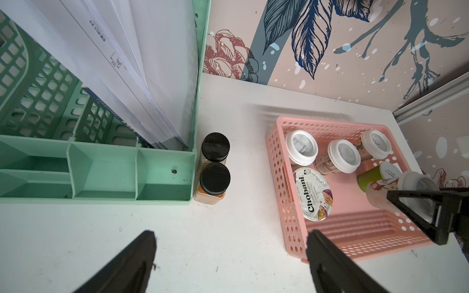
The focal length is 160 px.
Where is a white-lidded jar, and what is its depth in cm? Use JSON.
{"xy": [302, 144], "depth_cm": 34.0}
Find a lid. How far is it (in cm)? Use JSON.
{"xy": [215, 143], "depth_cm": 25.2}
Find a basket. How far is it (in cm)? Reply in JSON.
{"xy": [370, 232], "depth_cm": 38.4}
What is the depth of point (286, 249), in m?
0.318
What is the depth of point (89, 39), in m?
0.140
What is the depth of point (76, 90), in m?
0.333
